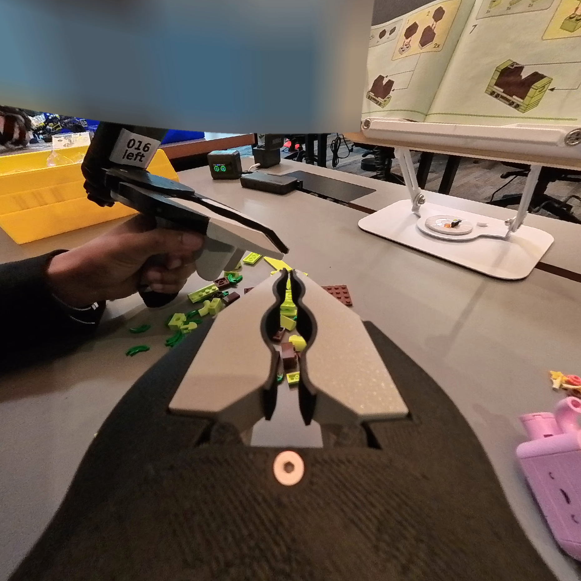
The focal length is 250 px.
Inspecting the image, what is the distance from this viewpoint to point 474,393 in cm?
18.4

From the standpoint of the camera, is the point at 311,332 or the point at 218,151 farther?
the point at 218,151

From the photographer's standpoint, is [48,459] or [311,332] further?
[48,459]

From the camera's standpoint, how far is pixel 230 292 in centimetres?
29.4

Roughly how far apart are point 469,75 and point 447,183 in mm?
1837

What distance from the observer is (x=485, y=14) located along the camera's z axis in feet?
0.76

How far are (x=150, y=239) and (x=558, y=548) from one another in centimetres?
31.0

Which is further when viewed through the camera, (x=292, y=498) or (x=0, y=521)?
(x=0, y=521)

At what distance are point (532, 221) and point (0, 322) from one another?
654 millimetres

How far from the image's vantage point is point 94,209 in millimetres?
454

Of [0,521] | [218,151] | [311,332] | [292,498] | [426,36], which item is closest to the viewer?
[292,498]

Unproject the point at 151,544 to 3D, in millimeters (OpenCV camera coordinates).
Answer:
(-22, 41, 40)

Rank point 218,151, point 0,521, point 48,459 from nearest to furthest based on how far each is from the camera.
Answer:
1. point 0,521
2. point 48,459
3. point 218,151

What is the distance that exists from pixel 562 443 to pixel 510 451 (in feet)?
0.16

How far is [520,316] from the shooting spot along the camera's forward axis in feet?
0.79

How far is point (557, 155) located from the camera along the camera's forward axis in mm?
204

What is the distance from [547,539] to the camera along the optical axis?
12.4cm

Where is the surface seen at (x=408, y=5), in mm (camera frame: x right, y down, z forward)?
(130, -312, 282)

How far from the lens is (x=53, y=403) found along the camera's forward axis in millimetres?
194

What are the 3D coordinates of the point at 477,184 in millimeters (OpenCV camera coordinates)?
(1878, -1065, 2560)

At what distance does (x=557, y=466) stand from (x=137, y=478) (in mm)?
178

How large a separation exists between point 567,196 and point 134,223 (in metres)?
3.22

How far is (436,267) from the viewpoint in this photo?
31.2 cm
